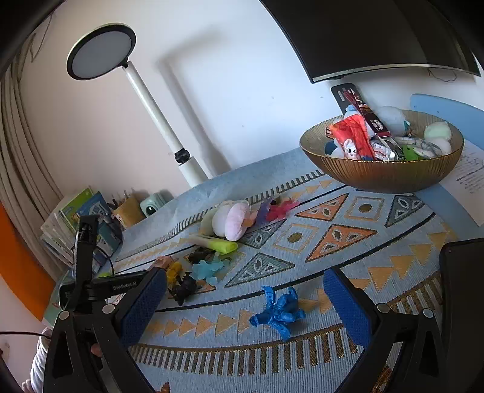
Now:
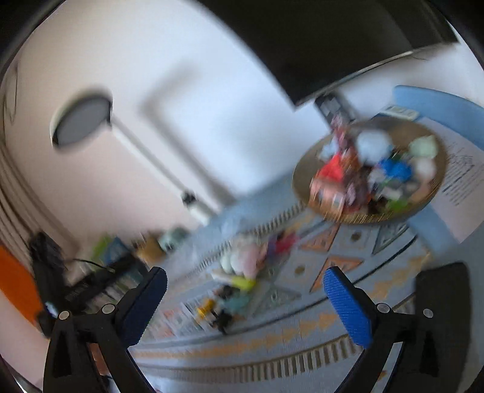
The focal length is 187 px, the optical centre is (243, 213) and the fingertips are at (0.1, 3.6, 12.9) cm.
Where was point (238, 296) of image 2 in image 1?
[211, 261]
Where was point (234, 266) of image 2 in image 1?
[215, 227]
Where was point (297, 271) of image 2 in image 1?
[291, 239]
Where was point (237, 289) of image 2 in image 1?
[212, 251]
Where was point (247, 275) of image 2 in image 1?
[229, 237]
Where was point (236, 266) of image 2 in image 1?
[217, 226]
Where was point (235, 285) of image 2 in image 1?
[210, 247]
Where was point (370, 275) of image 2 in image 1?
[384, 247]
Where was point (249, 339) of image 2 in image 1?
[216, 315]
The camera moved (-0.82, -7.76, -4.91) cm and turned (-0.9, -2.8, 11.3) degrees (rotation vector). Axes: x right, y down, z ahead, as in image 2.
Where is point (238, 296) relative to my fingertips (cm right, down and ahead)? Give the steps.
Same point in image 1: (211, 261)
Lens distortion: too large to triangulate
Depth ≈ 30.3 cm
Right of the camera ≈ -1.0 cm
Down from the camera ≈ 14.5 cm
From the fingertips = (right, down, depth) - fingertips = (-1.0, 14.5, 30.3) - (0.1, 3.6, 12.9) = (-1.1, 10.9, 17.4) cm
If I closed now, would that point be between the fingertips? no
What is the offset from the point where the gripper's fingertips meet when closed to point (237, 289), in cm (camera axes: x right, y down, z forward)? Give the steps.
Same point in image 1: (212, 251)
Lens distortion: too large to triangulate
Depth ≈ 32.4 cm
Right of the camera ≈ -1.3 cm
Down from the camera ≈ 14.0 cm
From the fingertips = (right, down, depth) - fingertips = (-1.3, 14.0, 32.4) - (0.1, 3.6, 12.9) = (-1.4, 10.4, 19.5) cm
If I closed now, would that point be between the fingertips? no
